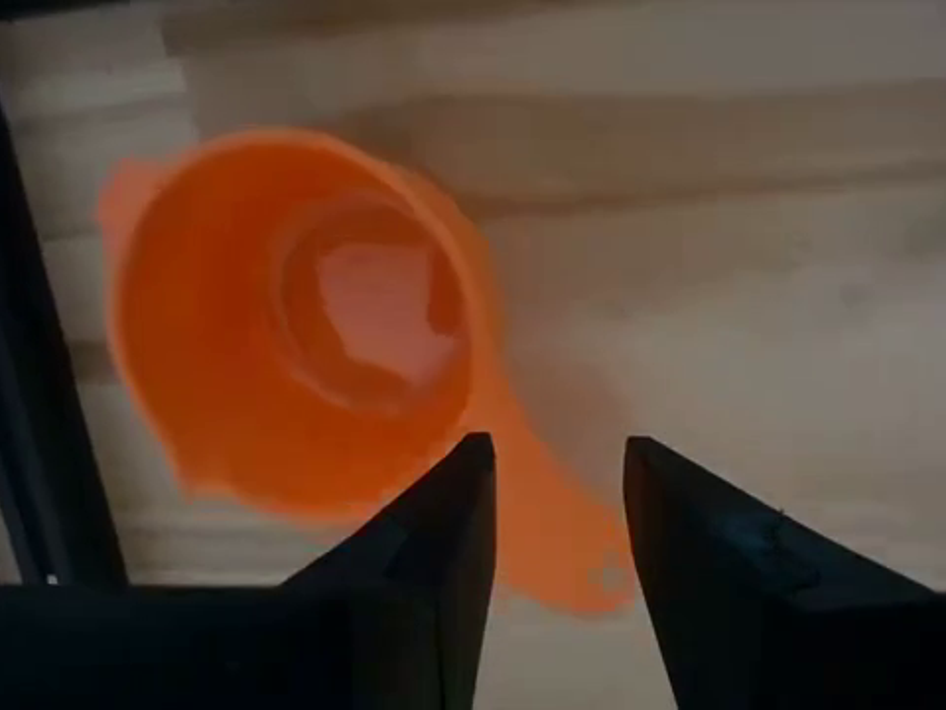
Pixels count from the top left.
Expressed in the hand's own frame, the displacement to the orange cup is 2.8 inches to the left, 0.3 inches up and 3.3 inches forward.
